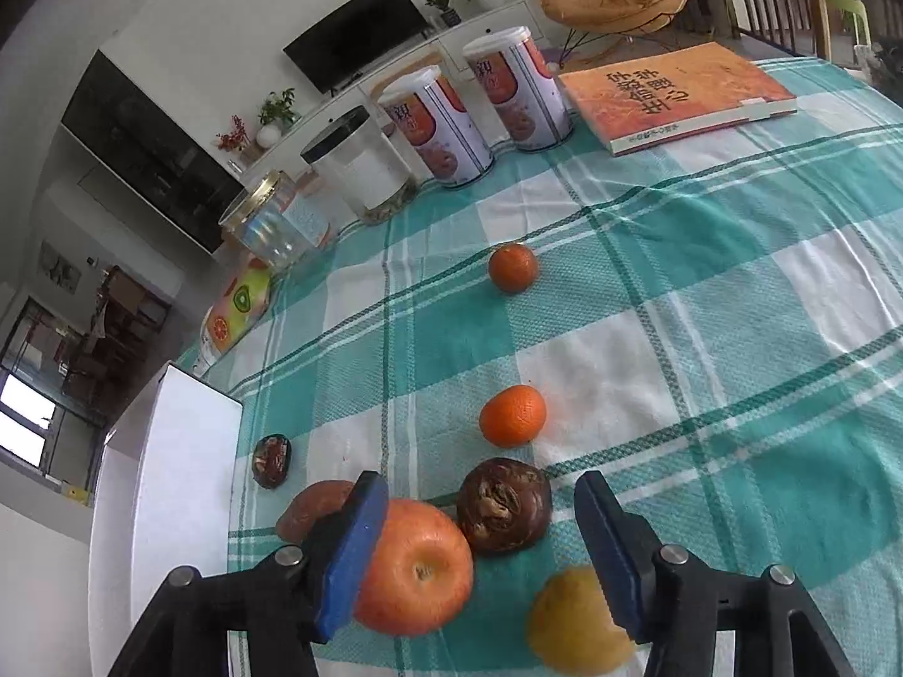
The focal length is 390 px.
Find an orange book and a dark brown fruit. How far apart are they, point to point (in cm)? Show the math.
Orange book: at (676, 96), depth ≈ 24.1 cm
Dark brown fruit: at (505, 507), depth ≈ 16.5 cm
Offset in the image plane ≈ 34.4 cm
Depth offset = 24.1 − 16.5 = 7.6 cm
Total distance = √(offset in the image plane² + depth offset²) = √(34.4² + 7.6²) = 35.2 cm
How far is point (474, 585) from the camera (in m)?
0.18
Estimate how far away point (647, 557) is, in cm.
7.4
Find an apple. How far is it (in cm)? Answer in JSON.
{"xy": [413, 567], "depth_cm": 14.3}
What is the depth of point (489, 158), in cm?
33.8
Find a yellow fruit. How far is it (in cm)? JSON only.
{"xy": [575, 624], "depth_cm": 11.3}
